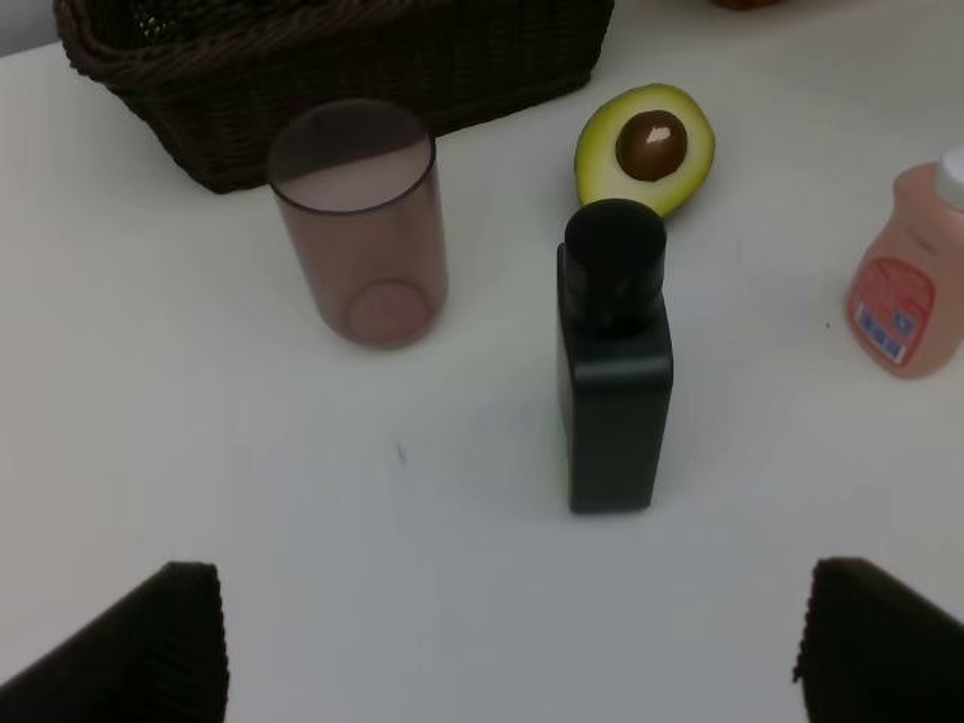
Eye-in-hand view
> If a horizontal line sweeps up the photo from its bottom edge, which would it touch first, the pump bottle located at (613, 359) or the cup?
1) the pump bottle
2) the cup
1
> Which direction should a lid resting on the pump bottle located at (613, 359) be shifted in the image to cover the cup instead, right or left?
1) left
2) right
1
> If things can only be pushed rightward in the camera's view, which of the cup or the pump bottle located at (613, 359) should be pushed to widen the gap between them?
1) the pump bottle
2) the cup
1
